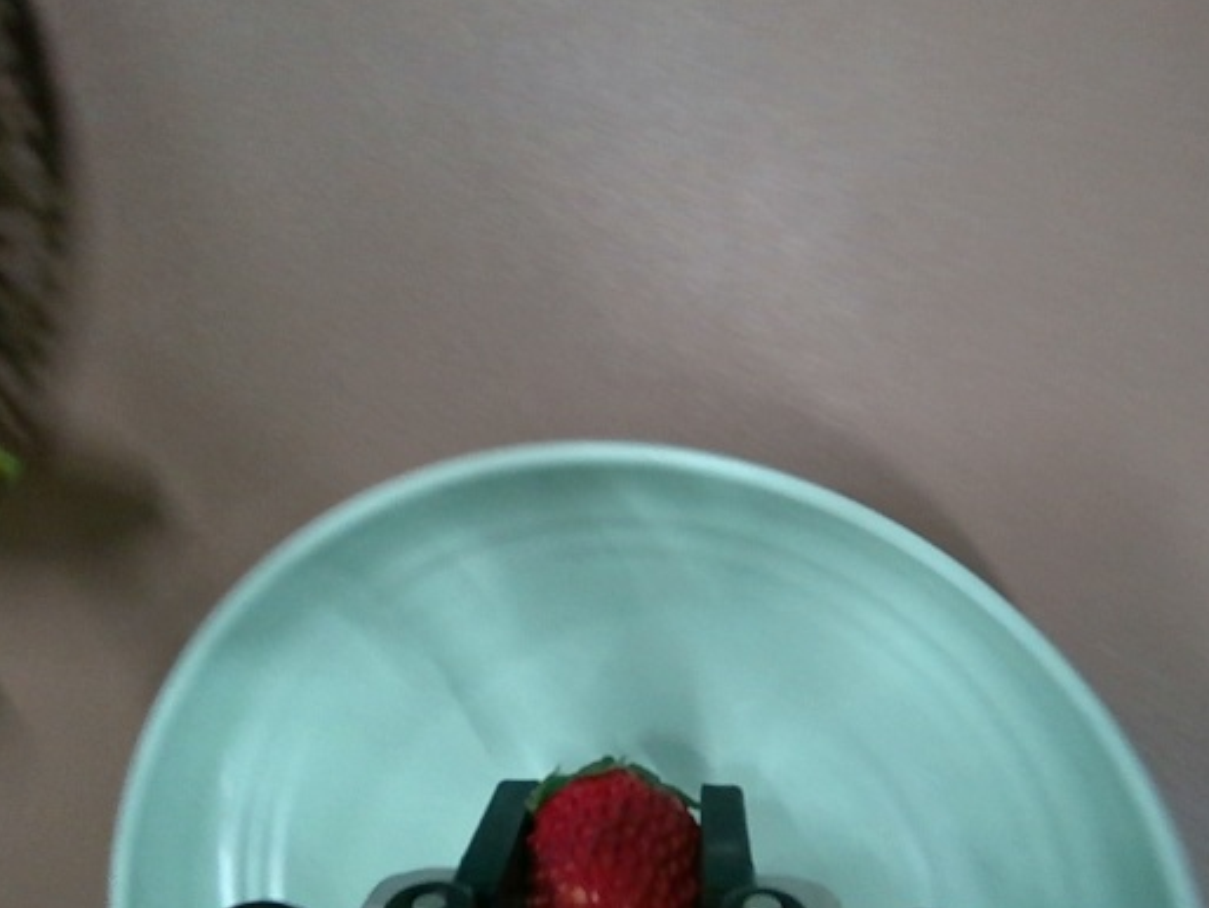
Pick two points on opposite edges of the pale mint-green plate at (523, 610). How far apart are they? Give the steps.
Real size: about 17.2 cm
Opposite edges: (168, 681), (1150, 788)
Size in the image = sqrt((1150 - 168)^2 + (788 - 681)^2) = 988 px
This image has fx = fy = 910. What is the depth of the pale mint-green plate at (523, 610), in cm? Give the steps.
Distance = focal length * real size / size in the image = 910 * 17.2 / 988 = 15.8 cm
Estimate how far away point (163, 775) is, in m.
0.17
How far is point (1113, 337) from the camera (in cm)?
16.1
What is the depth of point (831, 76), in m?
0.16
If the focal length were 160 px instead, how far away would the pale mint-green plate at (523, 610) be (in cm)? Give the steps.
Distance = focal length * real size / size in the image = 160 * 17.2 / 988 = 2.8 cm
